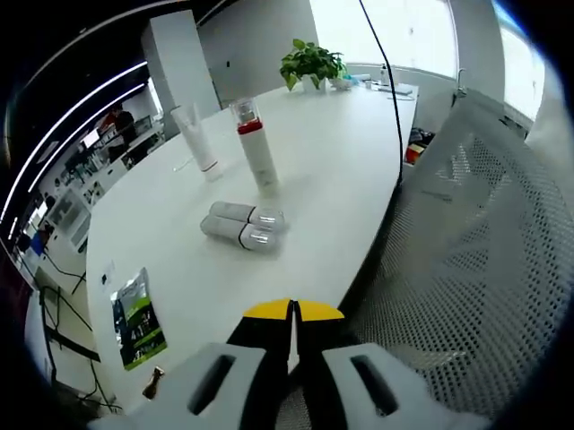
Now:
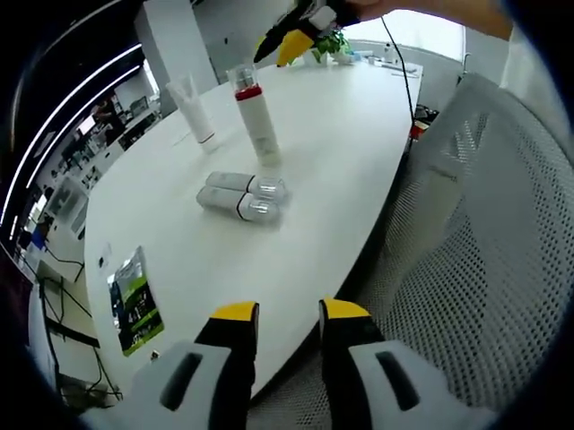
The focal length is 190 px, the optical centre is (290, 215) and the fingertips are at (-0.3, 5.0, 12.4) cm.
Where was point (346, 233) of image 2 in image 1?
[342, 259]
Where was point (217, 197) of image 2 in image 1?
[220, 226]
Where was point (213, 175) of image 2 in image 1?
[216, 204]
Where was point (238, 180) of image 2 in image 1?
[239, 211]
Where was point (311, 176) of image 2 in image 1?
[309, 207]
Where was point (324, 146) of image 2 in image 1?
[321, 174]
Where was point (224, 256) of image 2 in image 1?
[226, 282]
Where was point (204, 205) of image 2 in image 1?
[208, 233]
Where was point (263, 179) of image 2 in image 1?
[263, 210]
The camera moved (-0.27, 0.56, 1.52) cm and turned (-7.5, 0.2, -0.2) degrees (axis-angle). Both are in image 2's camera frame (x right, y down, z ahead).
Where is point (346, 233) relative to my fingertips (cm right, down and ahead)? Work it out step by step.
Same point in image 1: (342, 259)
Lens distortion: small
Corrected for the turn = (342, 259) rotated by (7.5, -0.2, 0.2) degrees = (340, 234)
Parallax in x = 340 - 346 = -6 px, too small to triangulate
Estimated depth ≈ 20.0 cm
Right of the camera ≈ 6.1 cm
Down from the camera ≈ 2.0 cm
From the fingertips = (right, down, depth) - fingertips = (6.1, 2.0, 20.0) - (-0.3, 5.0, 12.4) = (6.4, -3.0, 7.6) cm
Is that point where the fingertips would close? no
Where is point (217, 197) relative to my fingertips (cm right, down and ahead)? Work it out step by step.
Same point in image 1: (220, 226)
Lens distortion: small
Corrected for the turn = (220, 226) rotated by (7.5, -0.2, 0.2) degrees = (219, 201)
Parallax in y = 201 - 197 = 4 px, too small to triangulate
Estimated depth ≈ 23.6 cm
Right of the camera ≈ -9.6 cm
Down from the camera ≈ -2.3 cm
From the fingertips = (right, down, depth) - fingertips = (-9.6, -2.3, 23.6) - (-0.3, 5.0, 12.4) = (-9.3, -7.3, 11.2) cm
Is that point where the fingertips would close? no
